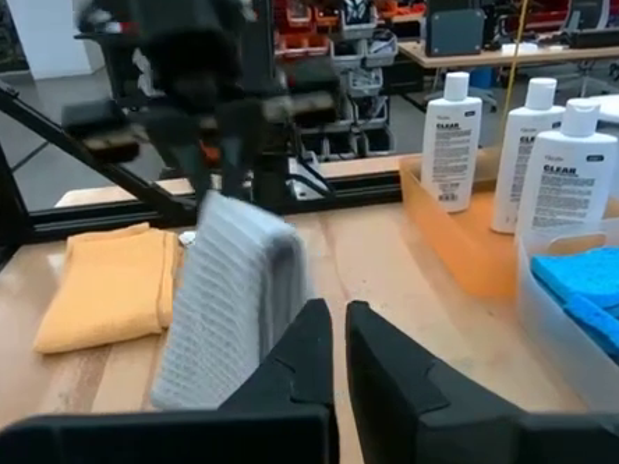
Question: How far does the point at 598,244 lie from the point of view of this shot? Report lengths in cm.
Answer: 42.9 cm

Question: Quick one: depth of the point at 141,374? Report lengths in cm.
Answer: 39.6 cm

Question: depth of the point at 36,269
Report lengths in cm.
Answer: 56.1 cm

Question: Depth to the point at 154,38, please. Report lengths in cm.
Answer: 25.2 cm

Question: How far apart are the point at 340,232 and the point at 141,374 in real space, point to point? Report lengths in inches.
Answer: 12.2 in

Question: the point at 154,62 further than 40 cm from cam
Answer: no

